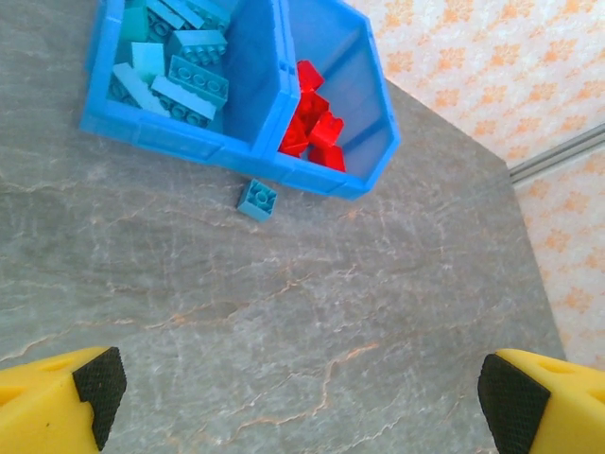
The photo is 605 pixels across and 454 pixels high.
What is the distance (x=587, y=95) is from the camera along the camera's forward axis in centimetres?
75.0

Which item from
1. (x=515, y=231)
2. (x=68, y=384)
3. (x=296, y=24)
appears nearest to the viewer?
(x=68, y=384)

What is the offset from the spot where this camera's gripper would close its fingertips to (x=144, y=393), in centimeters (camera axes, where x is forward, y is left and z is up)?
(18.3, 11.6, -9.0)

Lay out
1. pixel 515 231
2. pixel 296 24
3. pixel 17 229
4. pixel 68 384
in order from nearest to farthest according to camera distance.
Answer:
pixel 68 384
pixel 17 229
pixel 296 24
pixel 515 231

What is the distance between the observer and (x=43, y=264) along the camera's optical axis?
0.887 ft

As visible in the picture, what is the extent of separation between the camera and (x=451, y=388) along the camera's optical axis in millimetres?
485

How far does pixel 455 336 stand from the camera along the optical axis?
532 millimetres

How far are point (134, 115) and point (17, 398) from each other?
27.3cm

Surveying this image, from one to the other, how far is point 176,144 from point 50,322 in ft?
0.558

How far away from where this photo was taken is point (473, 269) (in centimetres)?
63.6

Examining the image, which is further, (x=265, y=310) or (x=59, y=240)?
(x=265, y=310)

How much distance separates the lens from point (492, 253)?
0.701m

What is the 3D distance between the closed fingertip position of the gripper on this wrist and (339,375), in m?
0.321

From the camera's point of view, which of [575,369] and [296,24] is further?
[296,24]

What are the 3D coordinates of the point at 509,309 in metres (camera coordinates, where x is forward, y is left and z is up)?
(0.657, -0.376, -0.146)

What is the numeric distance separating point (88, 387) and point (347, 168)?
16.55 inches

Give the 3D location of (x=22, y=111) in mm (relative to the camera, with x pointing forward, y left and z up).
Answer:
(301, 226, 96)

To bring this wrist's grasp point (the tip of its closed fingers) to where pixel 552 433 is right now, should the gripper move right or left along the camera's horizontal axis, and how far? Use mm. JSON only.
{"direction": "right", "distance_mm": 46}

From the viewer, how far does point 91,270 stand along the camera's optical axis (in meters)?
0.287

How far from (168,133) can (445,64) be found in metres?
0.592

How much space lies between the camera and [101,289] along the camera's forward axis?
0.286 metres

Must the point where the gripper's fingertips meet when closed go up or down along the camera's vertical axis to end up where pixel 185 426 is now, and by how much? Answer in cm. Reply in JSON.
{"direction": "down", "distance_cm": 11.8}

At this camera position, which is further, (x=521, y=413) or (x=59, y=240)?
(x=59, y=240)

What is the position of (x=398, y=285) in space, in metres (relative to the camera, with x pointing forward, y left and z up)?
(0.500, -0.135, -0.077)

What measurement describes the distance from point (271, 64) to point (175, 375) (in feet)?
0.936

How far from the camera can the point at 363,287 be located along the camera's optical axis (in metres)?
0.459
